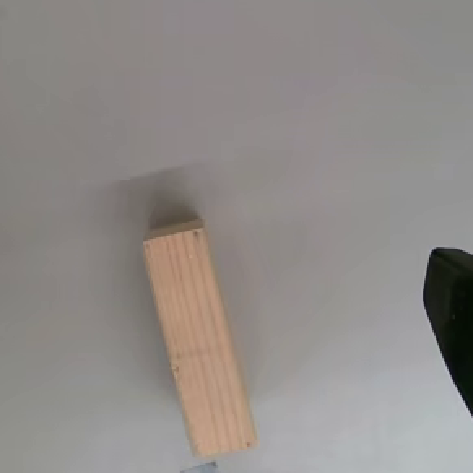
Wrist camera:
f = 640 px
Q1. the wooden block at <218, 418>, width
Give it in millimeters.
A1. about 34 mm

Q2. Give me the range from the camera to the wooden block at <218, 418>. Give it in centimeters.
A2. about 35.0 cm

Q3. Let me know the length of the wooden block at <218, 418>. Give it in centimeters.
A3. about 12.7 cm

